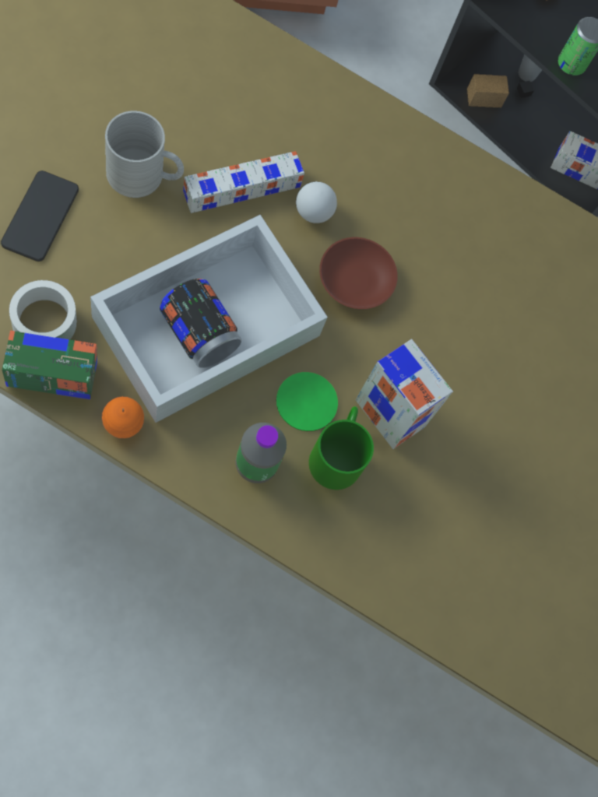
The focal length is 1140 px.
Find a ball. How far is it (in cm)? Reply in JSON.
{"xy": [316, 202], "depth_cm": 184.4}
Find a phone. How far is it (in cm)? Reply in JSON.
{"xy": [40, 215], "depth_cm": 182.4}
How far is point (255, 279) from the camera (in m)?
1.848
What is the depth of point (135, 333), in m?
1.786
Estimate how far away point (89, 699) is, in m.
2.253
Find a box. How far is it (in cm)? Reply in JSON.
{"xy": [50, 364], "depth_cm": 167.7}
